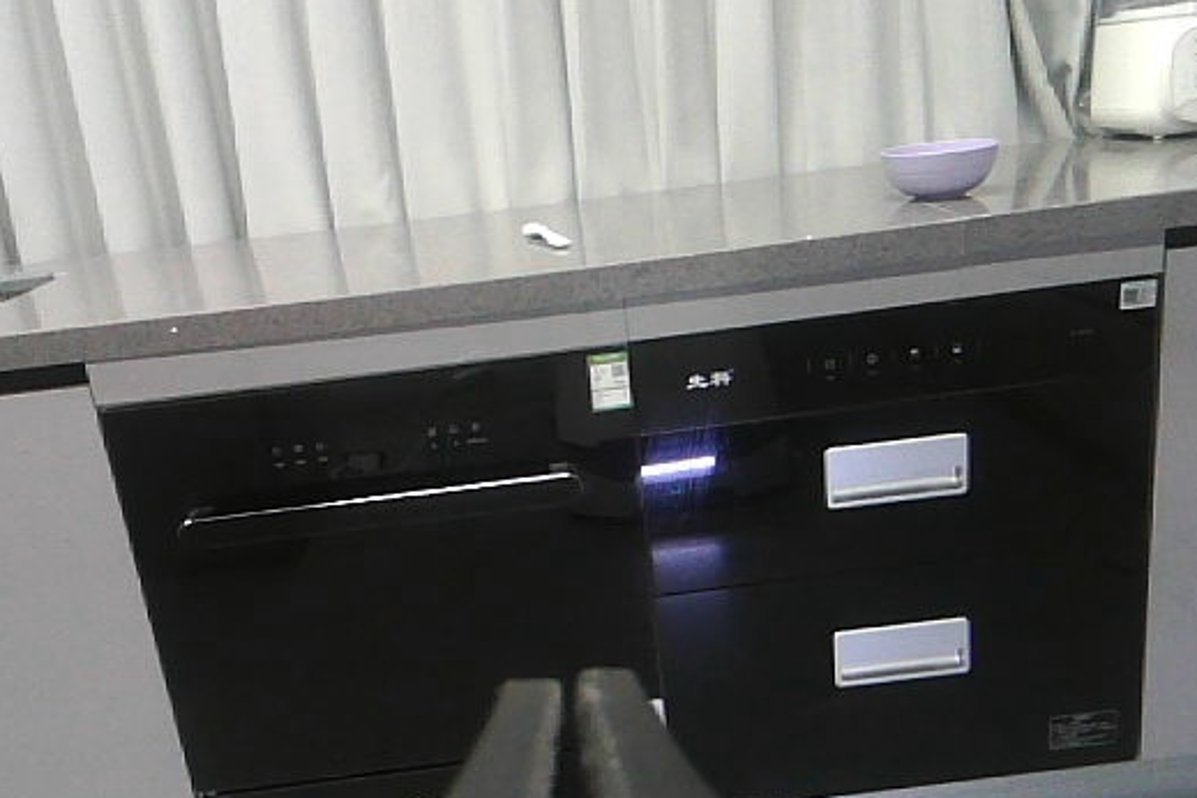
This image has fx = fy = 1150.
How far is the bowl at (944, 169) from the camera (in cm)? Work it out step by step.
Real size ~ 12.0 cm
Edge pixels: (888, 175), (991, 165)
Apparent size = sqrt((991 - 888)**2 + (175 - 165)**2) = 103 px
Depth = focal length * real size / apparent size = 1150 * 12.0 / 103 = 134.0 cm
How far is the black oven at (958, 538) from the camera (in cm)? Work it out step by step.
Real size ~ 57.6 cm
Edge pixels: (653, 575), (1150, 516)
Apparent size = sqrt((1150 - 653)**2 + (575 - 516)**2) = 500 px
Depth = focal length * real size / apparent size = 1150 * 57.6 / 500 = 132.5 cm
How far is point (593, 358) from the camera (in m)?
1.211
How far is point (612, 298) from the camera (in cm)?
119.0
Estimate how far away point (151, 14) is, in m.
1.715
